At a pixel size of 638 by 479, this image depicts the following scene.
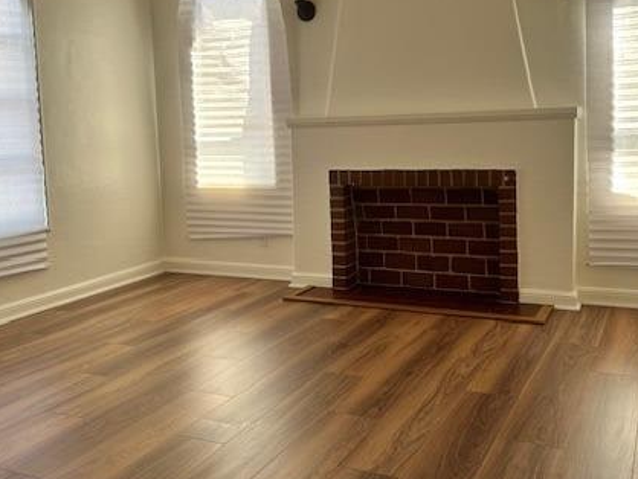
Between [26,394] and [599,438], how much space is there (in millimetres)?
2171

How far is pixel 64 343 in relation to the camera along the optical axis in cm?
359

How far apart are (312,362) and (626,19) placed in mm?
2391

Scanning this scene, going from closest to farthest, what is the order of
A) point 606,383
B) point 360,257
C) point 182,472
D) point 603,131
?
point 182,472, point 606,383, point 603,131, point 360,257

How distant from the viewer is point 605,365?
310 cm

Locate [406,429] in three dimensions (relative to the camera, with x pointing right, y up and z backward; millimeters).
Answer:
(298, -648, -2527)

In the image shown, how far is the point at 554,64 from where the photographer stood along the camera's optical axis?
13.0 ft

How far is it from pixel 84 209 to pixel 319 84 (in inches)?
66.7

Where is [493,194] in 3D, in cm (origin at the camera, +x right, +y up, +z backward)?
(100, 26, -417)

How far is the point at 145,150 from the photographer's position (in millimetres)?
5030

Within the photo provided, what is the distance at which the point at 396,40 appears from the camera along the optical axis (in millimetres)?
4259

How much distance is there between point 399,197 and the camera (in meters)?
4.42

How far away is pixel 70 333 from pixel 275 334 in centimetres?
109

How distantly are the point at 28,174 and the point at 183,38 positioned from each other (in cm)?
148

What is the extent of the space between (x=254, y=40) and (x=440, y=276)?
1.92 metres

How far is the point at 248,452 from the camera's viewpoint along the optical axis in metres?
2.38

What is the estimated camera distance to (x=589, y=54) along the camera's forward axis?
3.85m

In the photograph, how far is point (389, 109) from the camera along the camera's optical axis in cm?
435

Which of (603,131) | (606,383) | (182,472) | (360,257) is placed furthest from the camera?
(360,257)

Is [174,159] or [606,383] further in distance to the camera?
[174,159]

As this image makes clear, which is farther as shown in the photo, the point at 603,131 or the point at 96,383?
the point at 603,131

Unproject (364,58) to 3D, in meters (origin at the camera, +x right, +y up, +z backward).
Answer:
(0.27, 1.10, -4.35)

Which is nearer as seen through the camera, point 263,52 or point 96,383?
point 96,383
